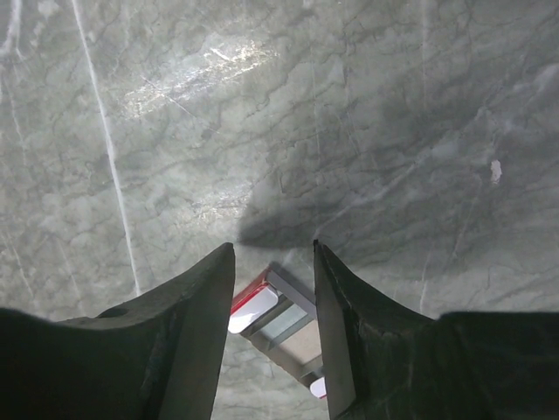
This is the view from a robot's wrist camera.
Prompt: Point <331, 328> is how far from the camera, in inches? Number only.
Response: 4

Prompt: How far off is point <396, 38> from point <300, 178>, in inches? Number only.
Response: 2

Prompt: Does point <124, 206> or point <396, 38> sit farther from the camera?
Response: point <124, 206>

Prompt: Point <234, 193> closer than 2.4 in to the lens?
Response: nope

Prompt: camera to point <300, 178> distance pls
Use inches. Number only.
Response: 5

